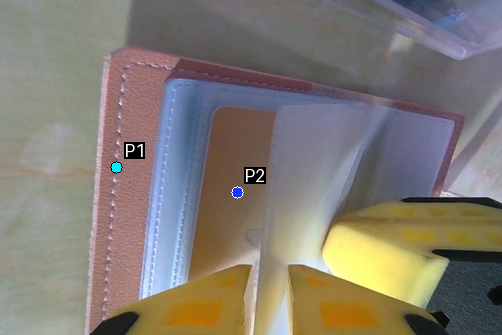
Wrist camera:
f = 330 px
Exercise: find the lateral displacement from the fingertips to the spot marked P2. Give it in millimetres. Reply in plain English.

Seen from the wrist camera, the spot marked P2 is offset from the fingertips by 10 mm to the left.

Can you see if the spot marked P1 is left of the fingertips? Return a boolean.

True

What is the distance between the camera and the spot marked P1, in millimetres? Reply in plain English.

Judging by eye, the spot marked P1 is 79 mm from the camera.

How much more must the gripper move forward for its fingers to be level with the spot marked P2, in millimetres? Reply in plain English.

Counting only the direction the gripper points, the spot marked P2 is ahead of the jaw tips by 10 mm.

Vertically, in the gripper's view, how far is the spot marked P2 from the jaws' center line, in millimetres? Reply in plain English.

Looking through the wrist camera, the vertical separation between the gripper's forward line and the spot marked P2 is 17 mm up.

